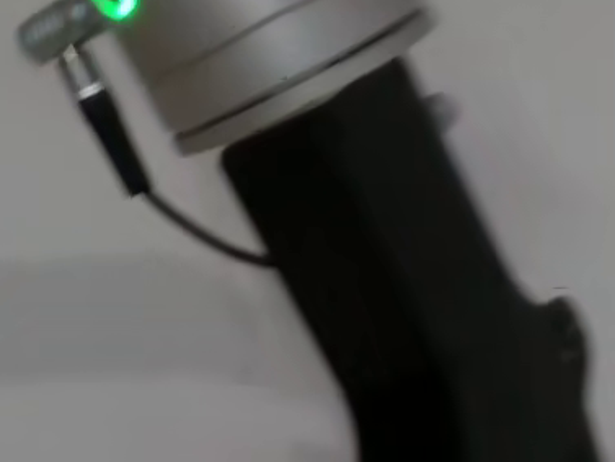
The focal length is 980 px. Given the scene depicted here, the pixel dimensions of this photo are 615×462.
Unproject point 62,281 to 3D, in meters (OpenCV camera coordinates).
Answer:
(-0.108, 0.022, 0.429)

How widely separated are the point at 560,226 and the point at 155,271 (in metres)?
0.19

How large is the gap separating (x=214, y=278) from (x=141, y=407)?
0.239 ft

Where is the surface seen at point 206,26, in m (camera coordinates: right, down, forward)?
(-0.023, -0.047, 0.228)

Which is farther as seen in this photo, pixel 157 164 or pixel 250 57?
pixel 157 164

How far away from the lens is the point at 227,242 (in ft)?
1.48

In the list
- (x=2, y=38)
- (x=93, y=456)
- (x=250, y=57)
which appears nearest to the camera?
(x=250, y=57)

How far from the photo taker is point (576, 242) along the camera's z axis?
1.511ft

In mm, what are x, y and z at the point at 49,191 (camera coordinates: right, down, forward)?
(-121, -19, 460)

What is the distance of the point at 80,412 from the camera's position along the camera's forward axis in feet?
1.26

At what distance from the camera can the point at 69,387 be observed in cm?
39.2

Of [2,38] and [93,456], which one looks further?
[2,38]

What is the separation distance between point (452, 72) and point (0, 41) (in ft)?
0.79

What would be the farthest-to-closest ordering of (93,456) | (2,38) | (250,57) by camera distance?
(2,38)
(93,456)
(250,57)

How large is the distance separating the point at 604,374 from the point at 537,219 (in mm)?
85

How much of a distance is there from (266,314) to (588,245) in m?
0.15

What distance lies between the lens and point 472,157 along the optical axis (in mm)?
490

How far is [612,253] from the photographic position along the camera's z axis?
45.6 centimetres

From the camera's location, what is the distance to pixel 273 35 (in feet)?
0.74

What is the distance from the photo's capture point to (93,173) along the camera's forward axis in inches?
18.56

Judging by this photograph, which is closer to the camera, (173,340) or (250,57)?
(250,57)

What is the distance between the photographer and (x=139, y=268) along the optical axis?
0.44 meters
